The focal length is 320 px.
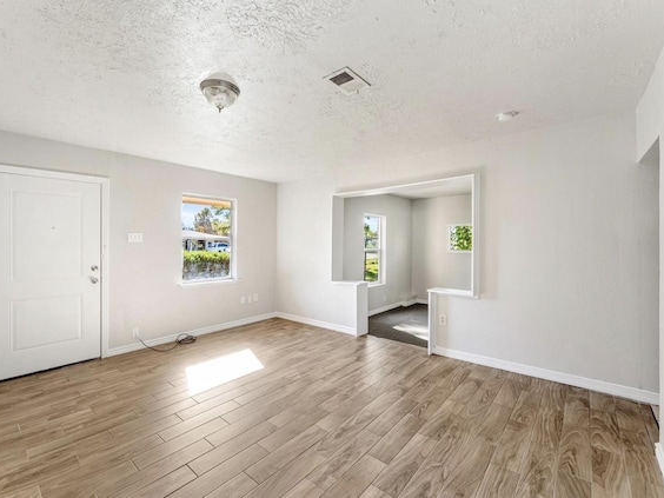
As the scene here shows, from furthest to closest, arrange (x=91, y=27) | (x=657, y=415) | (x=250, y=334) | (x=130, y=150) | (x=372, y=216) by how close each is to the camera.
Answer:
(x=372, y=216) → (x=250, y=334) → (x=130, y=150) → (x=657, y=415) → (x=91, y=27)

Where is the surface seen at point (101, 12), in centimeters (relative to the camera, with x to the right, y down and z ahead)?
(-115, -118, 154)

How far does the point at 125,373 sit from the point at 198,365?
0.71 m

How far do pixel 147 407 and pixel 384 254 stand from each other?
502 centimetres

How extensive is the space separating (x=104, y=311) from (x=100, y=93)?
2.57m

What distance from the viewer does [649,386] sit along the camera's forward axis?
2.72m

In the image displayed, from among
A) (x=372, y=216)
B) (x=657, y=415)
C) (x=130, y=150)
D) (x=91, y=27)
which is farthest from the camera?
(x=372, y=216)

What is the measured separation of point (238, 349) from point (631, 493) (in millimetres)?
3612

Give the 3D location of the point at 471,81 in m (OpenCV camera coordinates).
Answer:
(0.99, -1.19, 2.26)

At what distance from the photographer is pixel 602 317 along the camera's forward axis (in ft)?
9.49

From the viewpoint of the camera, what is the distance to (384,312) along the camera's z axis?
637cm

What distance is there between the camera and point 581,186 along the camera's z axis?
118 inches

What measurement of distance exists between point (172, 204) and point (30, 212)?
1484 mm

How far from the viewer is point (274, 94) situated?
2398mm

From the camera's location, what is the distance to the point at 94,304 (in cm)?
364

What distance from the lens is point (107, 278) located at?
12.3 feet

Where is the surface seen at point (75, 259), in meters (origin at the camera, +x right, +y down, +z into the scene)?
(-2.92, 0.12, 3.50)

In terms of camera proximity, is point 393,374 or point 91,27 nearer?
point 91,27

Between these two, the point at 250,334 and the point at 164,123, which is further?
the point at 250,334

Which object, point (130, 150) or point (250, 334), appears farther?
point (250, 334)

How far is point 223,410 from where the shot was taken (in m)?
2.56

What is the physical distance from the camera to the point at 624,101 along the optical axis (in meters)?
2.62

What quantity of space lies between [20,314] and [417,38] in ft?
14.3
